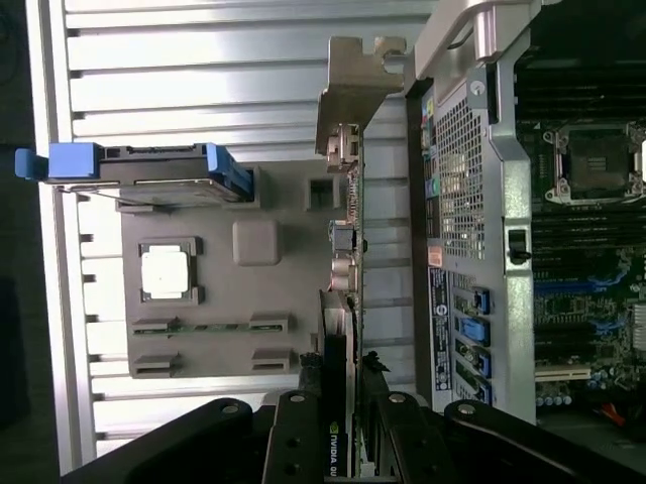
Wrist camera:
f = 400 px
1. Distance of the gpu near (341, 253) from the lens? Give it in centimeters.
About 15.1cm
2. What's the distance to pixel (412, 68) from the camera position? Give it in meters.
About 0.350m
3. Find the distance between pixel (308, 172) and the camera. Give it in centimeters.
About 38.6cm
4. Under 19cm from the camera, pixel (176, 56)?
No
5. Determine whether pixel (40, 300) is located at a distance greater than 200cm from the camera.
No
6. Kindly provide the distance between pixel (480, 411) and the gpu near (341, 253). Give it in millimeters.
About 72mm
